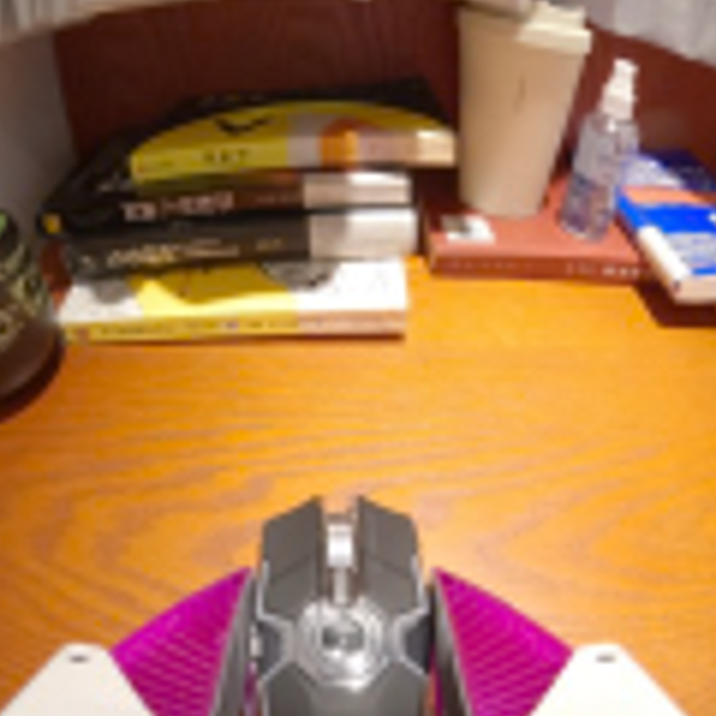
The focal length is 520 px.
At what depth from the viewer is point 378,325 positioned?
29.5 centimetres

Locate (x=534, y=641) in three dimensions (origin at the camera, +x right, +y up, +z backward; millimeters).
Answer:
(41, -65, -103)

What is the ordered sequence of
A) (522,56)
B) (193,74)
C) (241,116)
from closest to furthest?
(522,56) → (241,116) → (193,74)

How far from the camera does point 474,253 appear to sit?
1.108ft

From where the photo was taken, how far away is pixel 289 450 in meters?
0.25

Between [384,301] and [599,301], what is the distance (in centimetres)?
16.4

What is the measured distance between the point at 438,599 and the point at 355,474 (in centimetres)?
11.2

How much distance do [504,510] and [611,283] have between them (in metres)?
0.22

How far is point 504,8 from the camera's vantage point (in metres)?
0.26

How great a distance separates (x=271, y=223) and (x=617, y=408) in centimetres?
22.5

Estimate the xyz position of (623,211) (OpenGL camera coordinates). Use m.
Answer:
(0.210, 0.116, -0.363)

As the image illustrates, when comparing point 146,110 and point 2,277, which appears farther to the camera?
point 146,110

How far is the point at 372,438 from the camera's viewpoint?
0.25 m

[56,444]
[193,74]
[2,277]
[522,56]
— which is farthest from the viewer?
[193,74]

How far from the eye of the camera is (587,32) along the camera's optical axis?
269 millimetres

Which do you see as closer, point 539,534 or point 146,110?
point 539,534

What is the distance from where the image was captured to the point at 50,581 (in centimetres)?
18.9

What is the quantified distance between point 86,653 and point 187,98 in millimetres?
434

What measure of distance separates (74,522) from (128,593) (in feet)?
0.16

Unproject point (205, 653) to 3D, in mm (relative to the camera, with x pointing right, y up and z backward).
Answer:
(-33, -66, -99)

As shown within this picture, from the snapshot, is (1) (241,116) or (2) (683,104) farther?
(2) (683,104)

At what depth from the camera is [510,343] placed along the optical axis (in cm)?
30.6

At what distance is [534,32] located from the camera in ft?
0.85
